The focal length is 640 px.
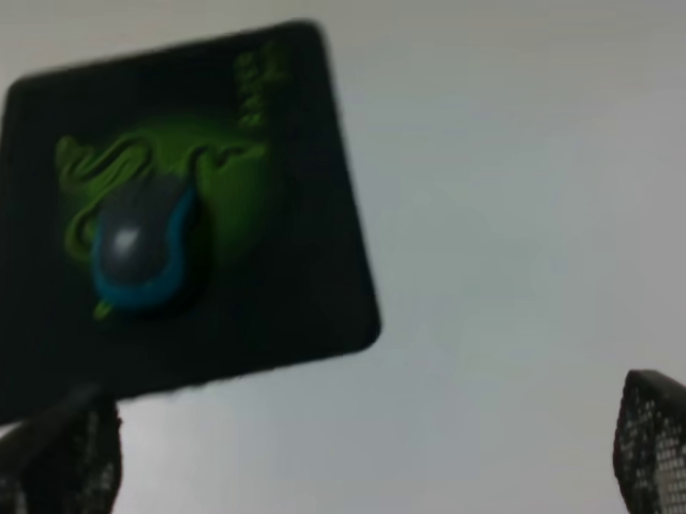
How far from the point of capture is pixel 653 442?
0.106 metres

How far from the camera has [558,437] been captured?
0.332m

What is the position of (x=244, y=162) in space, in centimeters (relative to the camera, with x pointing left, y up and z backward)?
(6.5, 6.8, -44.0)

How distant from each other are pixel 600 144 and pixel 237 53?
26.8cm

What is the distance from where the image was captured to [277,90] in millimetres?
468

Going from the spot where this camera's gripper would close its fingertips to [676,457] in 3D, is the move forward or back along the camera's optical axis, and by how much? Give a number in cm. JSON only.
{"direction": "back", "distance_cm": 2.0}

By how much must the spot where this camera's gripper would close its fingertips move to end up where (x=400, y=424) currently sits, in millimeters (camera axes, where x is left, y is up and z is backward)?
(-27, -56, -225)

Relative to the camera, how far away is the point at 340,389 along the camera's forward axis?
1.173 feet

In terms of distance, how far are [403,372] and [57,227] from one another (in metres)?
0.250

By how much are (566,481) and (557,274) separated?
0.378 feet

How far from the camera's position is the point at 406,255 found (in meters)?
0.393

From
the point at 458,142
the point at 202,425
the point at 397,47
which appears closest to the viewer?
the point at 202,425

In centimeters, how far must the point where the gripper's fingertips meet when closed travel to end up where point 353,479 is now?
22.9

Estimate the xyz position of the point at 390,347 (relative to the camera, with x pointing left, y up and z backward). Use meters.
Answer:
(-0.028, -0.049, -0.366)

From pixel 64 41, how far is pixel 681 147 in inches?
18.09

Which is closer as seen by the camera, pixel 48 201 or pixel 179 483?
pixel 179 483

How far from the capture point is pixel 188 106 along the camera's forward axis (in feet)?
1.544

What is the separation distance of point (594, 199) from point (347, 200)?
0.151 m

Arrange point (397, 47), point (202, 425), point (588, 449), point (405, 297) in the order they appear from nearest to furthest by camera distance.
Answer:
point (588, 449) → point (202, 425) → point (405, 297) → point (397, 47)

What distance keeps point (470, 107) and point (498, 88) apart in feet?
0.084

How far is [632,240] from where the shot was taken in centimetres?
38.0

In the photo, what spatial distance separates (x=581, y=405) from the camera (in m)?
0.338

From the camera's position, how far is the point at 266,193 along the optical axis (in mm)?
426

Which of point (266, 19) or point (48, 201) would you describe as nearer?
point (48, 201)

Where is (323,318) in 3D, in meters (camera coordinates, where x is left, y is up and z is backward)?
(0.010, -0.033, -0.378)

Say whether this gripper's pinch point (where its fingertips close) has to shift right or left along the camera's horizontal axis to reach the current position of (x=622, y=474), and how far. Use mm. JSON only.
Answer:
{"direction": "right", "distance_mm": 46}

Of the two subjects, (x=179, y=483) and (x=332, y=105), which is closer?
(x=179, y=483)
